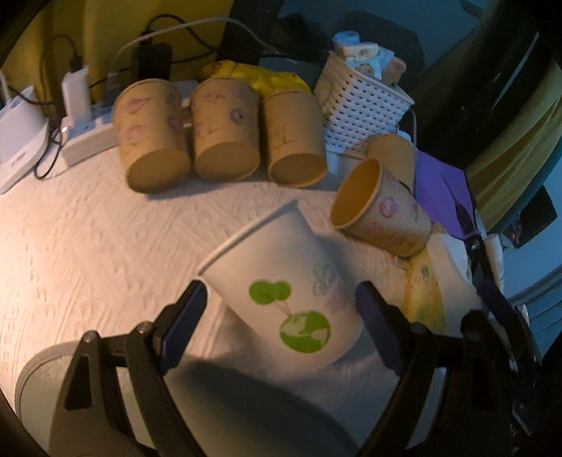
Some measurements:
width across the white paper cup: 6 cm
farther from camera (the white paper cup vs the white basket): The white basket
